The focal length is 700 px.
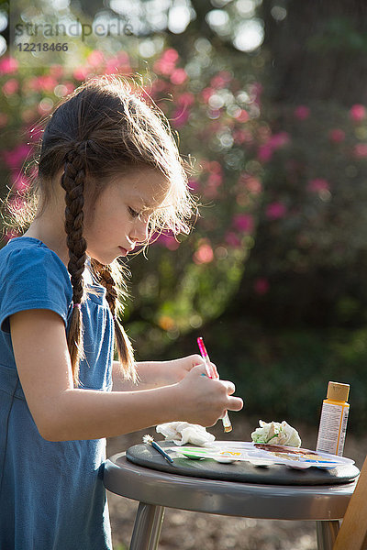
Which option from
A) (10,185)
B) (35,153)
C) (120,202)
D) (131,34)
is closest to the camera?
(120,202)

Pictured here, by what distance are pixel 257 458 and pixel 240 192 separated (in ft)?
12.3

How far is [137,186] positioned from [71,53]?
3.42 meters

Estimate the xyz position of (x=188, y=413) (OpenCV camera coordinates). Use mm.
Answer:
(8, 225, 1132)

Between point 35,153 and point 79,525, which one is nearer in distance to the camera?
point 79,525

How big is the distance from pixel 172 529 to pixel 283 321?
296cm

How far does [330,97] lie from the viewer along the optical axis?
5727mm

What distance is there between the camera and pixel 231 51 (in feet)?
19.5

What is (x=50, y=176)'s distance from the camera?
4.30ft

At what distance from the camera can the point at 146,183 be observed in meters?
1.30

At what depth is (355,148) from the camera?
5.24 m

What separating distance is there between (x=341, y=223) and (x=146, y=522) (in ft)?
13.9

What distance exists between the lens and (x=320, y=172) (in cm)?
520

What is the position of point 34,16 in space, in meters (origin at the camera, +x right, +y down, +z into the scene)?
(-0.98, -1.70, 4.60)

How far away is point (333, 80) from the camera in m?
5.79

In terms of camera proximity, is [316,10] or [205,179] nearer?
[205,179]

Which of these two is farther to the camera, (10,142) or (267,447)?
(10,142)

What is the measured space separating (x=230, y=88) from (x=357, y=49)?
134 cm

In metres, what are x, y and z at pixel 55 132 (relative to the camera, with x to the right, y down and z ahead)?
(-0.24, -0.27, 1.32)

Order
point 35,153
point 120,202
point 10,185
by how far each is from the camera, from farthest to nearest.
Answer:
1. point 10,185
2. point 35,153
3. point 120,202

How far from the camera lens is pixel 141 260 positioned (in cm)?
460

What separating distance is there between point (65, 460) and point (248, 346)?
401cm

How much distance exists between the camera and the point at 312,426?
4.79 metres
